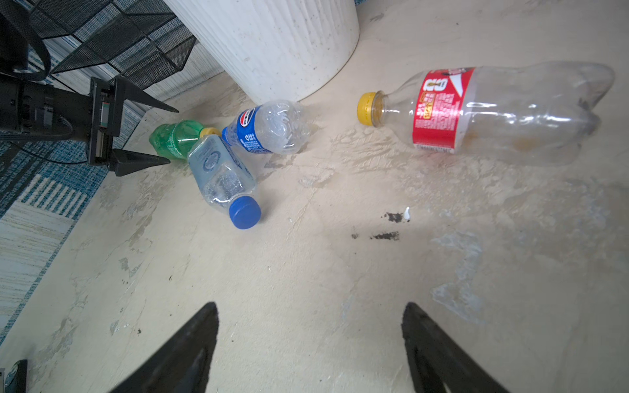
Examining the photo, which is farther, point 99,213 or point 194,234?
point 99,213

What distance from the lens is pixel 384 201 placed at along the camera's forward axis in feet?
0.69

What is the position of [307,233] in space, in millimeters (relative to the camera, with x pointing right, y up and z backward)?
(-7, -36, -231)

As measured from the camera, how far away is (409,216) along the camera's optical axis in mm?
195

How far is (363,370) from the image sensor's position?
161mm

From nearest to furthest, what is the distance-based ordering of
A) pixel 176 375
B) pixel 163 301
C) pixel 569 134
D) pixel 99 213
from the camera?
pixel 176 375 < pixel 569 134 < pixel 163 301 < pixel 99 213

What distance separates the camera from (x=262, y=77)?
0.31 meters

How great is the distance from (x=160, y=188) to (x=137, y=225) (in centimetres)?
7.1

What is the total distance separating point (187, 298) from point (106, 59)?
25.09 inches

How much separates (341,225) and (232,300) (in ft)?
0.45

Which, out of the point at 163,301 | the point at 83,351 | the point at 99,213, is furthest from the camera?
the point at 99,213

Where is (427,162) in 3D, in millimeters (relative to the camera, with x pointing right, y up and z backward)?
(106, 30, -209)

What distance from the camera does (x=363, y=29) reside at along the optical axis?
35.6 centimetres

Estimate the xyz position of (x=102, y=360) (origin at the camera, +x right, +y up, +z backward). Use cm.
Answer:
(-27.0, -19.7, -28.1)

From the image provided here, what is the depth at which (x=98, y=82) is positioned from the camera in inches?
10.74

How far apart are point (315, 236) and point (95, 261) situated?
1.478 feet

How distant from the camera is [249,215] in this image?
9.35 inches

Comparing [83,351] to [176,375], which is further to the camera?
[83,351]

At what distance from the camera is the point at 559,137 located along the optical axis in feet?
0.46

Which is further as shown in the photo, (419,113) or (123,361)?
(123,361)

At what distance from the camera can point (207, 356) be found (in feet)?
0.28

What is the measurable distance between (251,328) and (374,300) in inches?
4.73

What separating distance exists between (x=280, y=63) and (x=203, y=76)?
423mm
